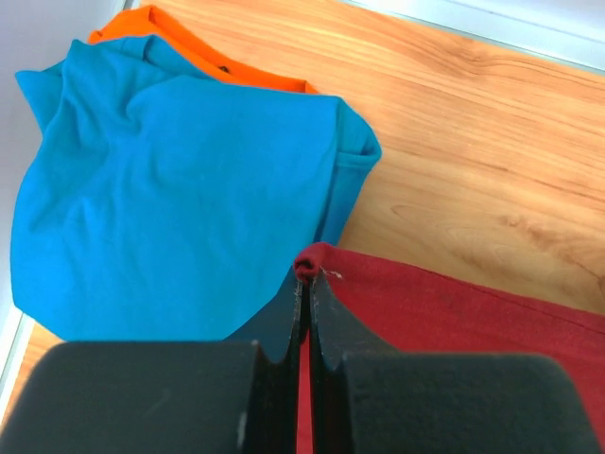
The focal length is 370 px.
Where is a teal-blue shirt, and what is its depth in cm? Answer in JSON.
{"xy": [171, 181], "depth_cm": 24.3}
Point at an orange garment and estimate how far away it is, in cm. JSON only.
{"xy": [237, 71], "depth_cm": 29.5}
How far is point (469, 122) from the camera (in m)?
0.290
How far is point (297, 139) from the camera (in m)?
0.230
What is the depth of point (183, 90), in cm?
24.4
